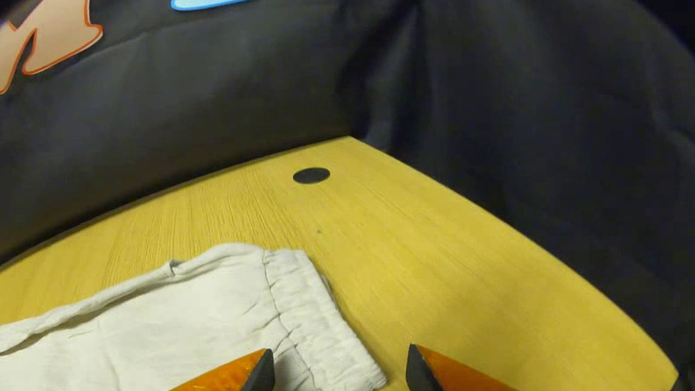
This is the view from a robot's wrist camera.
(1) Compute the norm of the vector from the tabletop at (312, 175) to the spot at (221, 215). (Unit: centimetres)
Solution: ~15.1 cm
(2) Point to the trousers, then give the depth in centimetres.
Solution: (157, 335), 16.2 cm
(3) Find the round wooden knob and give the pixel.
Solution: no round wooden knob in view
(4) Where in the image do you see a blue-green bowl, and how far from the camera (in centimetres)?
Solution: no blue-green bowl in this image
